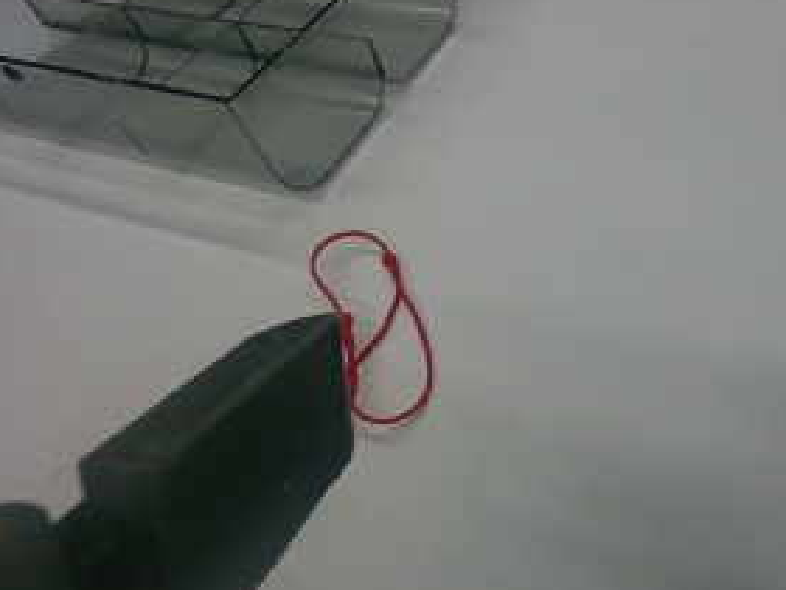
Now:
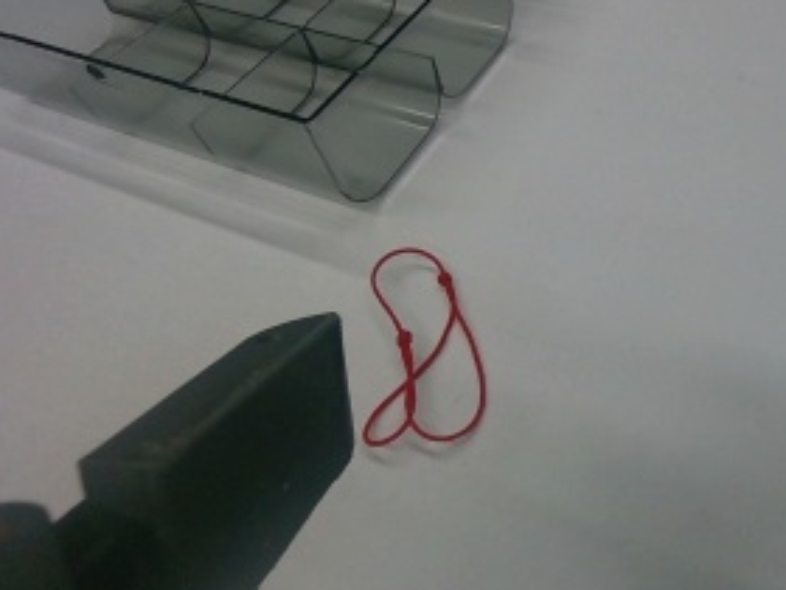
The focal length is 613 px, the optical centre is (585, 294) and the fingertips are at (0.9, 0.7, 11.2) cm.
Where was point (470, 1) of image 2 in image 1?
out of view
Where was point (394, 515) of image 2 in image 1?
[336, 505]
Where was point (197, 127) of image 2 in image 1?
[124, 125]
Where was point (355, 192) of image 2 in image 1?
[295, 181]
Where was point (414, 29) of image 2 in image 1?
[348, 14]
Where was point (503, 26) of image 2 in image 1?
[448, 10]
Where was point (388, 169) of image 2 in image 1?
[331, 157]
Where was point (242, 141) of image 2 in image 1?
[181, 141]
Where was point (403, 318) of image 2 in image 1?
[345, 302]
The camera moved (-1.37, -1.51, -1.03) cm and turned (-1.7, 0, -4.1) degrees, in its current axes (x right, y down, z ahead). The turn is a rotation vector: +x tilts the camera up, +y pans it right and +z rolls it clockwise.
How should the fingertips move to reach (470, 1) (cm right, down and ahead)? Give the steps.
In image 1: out of view, so can't triangulate
Depth ≈ 23.1 cm
Right of the camera = (x − centre x) × depth ÷ focal length = (470 − 585) × 23.1 ÷ 613 = -4.3 cm
Down from the camera = (y − centre y) × depth ÷ focal length = (1 − 294) × 23.1 ÷ 613 = -11.0 cm
From the fingertips = (right, down, depth) − fingertips = (-4.3, -11.0, 23.1) − (0.9, 0.7, 11.2) = (-5.2, -11.7, 11.9) cm
Between the fingers? no
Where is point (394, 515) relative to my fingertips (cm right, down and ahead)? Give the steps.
In image 1: (336, 505)
Lens distortion: small
Without the rotation = (336, 505) rotated by (1.7, 0, 4.1) degrees = (325, 467)
Disparity in x = 325 − 394 = -69 px
Pixels from centre = 325 − 585 = -260 px
Depth = (focal length × move right − pixels from centre × move ahead) ÷ disparity = (613 × (-1.37) − (-260) × (-1.03)) ÷ (-69) = (-839.81 − 267.8) ÷ (-69) = -1107.61 ÷ (-69) = 16.1 cm
Right of the camera = (x − centre x) × depth ÷ focal length = (394 − 585) × 16.1 ÷ 613 = -5.0 cm
Down from the camera = (y − centre y) × depth ÷ focal length = (515 − 294) × 16.1 ÷ 613 = 5.8 cm
From the fingertips = (right, down, depth) − fingertips = (-5.0, 5.8, 16.1) − (0.9, 0.7, 11.2) = (-5.9, 5.1, 4.9) cm
Between the fingers? no
